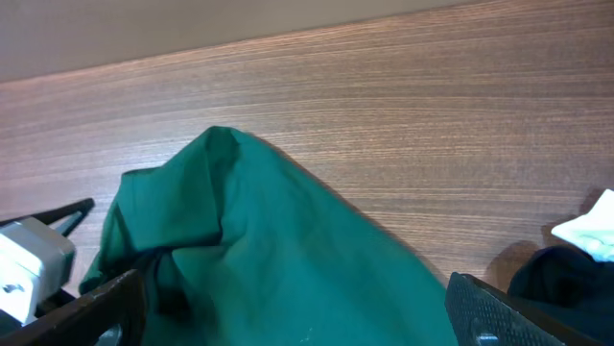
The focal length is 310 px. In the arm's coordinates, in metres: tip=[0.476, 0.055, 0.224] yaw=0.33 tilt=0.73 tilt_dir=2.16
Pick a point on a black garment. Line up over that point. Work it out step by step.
Black garment: at (563, 283)
Where the gripper would land: (357, 268)
Gap right in the image ≈ 0.158 m
Gap up in the image ≈ -0.009 m
Image right, in the arm's axes = (cos(yaw), sin(yaw)) = (cos(0.33), sin(0.33)) = (0.946, 0.324)
Image up, in the arm's axes = (-sin(yaw), cos(yaw)) = (-0.324, 0.946)
Move = gap right × image right + gap up × image up = 0.158 × (0.946, 0.324) + (-0.009) × (-0.324, 0.946) = (0.152, 0.043) m
Goal = tip + move = (0.476, 0.055) + (0.152, 0.043) = (0.628, 0.098) m
Length of the move = √(0.152² + 0.043²) = 0.158 m
Lined up before the move (within 0.02 m)? 0.158 ≥ 0.02, so no
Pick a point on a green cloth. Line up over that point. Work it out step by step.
Green cloth: at (271, 269)
Where the gripper would land: (357, 268)
Gap right in the image ≈ -0.085 m
Gap up in the image ≈ -0.001 m
Image right, in the arm's axes = (cos(yaw), sin(yaw)) = (cos(0.33), sin(0.33)) = (0.946, 0.324)
Image up, in the arm's axes = (-sin(yaw), cos(yaw)) = (-0.324, 0.946)
Move = gap right × image right + gap up × image up = -0.085 × (0.946, 0.324) + (-0.001) × (-0.324, 0.946) = (-0.080, -0.028) m
Goal = tip + move = (0.476, 0.055) + (-0.080, -0.028) = (0.396, 0.027) m
Length of the move = √((-0.080)² + (-0.028)²) = 0.085 m
Lined up before the move (within 0.02 m)? 0.085 ≥ 0.02, so no
